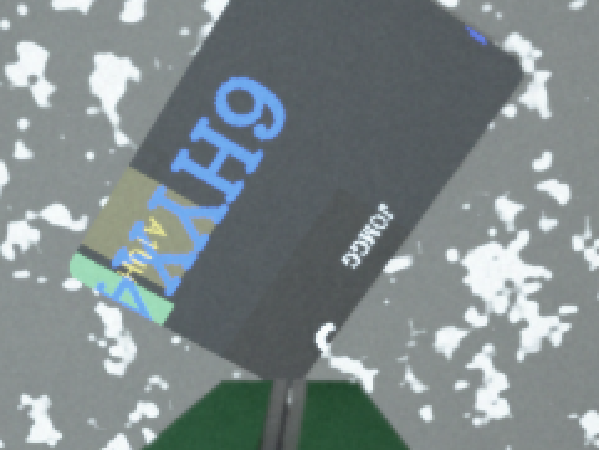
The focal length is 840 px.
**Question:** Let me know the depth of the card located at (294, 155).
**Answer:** 6.4 inches

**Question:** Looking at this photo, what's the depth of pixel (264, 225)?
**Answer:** 6.7 inches

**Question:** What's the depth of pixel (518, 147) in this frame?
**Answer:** 6.3 inches

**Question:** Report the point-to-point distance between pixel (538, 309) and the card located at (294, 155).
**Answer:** 2.4 inches

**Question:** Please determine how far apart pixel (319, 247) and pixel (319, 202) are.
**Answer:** 0.4 inches

